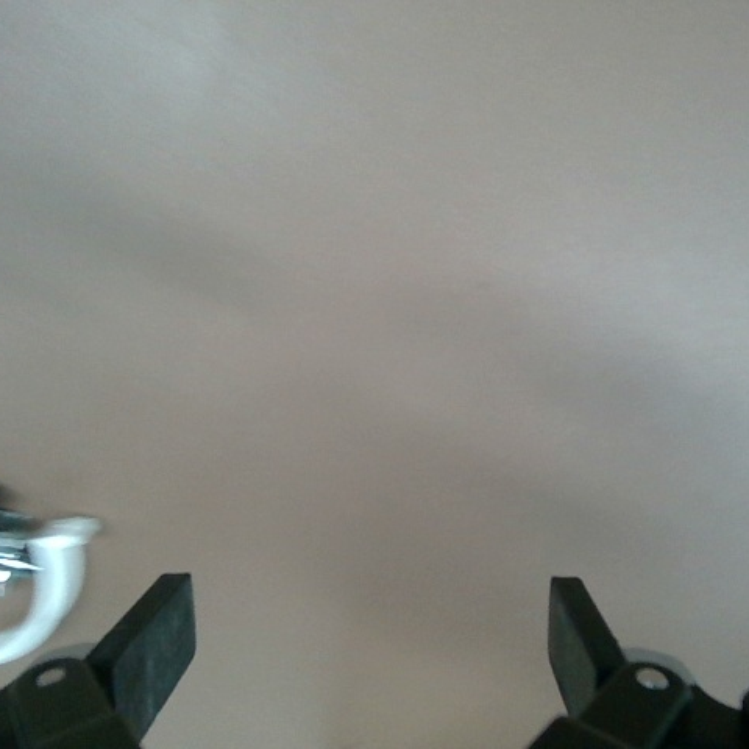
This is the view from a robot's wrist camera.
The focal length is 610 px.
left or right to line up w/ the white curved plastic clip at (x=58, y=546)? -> left
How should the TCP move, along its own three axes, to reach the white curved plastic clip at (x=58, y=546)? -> 8.8in to the left, then 2.7in down, then 9.0in forward
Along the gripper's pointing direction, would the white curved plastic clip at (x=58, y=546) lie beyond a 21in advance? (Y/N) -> N
